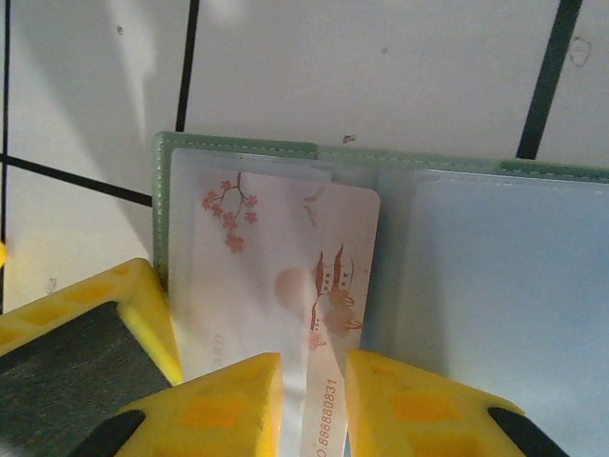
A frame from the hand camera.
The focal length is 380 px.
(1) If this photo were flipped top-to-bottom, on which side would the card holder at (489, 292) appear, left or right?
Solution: Right
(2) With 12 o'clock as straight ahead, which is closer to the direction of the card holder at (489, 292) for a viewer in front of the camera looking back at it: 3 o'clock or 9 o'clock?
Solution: 9 o'clock
